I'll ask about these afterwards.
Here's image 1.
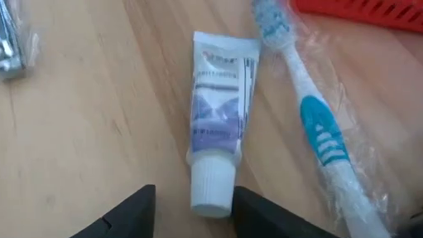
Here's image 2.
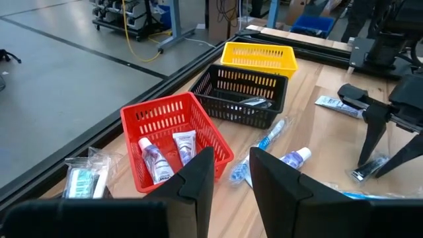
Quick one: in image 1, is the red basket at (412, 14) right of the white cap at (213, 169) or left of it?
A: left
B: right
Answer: B
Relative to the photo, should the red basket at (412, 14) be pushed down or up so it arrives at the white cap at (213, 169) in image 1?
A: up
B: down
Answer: B
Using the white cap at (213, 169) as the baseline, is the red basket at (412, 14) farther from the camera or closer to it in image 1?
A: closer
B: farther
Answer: B
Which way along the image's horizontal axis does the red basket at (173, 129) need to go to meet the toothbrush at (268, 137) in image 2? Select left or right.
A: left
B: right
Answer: B
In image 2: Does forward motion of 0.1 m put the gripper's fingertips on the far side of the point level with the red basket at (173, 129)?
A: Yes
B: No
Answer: B
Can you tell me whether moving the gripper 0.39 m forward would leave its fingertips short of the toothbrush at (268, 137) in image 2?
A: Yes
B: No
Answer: B
